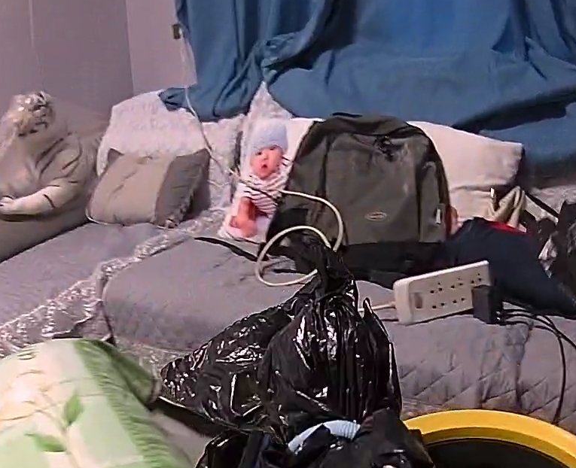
Need the closer of the black bin bag at (307, 363) and the surface at (470, 120) to the camera.
Going with the black bin bag at (307, 363).
Tell me the distance from the viewpoint to the yellow-rimmed bin. Use mm.
About 351 mm from the camera.
How far is the surface at (338, 14) from where the picture was taken (mm)?
1486 mm or so.
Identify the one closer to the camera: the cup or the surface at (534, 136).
No cup in view, so I can't say.
Give a pixel on the white power strip, and its distance along the optical axis in mm.
(441, 288), 759 mm
